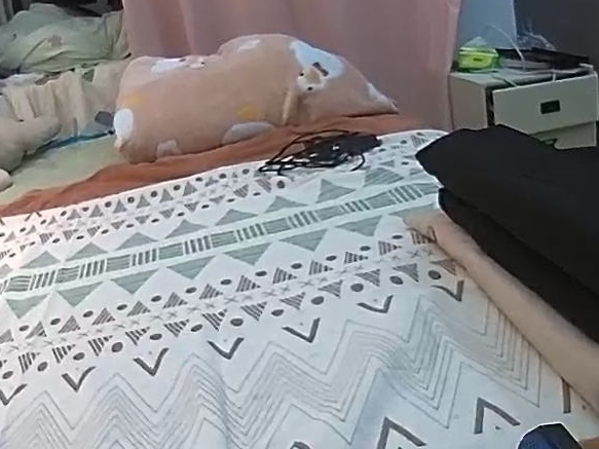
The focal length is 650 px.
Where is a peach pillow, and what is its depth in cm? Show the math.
Location: (259, 83)
Endpoints: (114, 115), (354, 68)
Span in the image = √((354 - 114)² + (115 - 68)²) = 245 px
Actual span ≈ 59.8 cm
Distance from the camera = focal length × actual span / span in the image = 650 × 59.8 / 245 = 158.7 cm
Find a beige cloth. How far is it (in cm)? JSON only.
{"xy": [596, 376], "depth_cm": 49.1}
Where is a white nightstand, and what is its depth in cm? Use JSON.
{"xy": [556, 107], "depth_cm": 182.8}
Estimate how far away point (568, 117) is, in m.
1.844
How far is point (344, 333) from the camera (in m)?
0.695
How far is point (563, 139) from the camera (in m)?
1.869
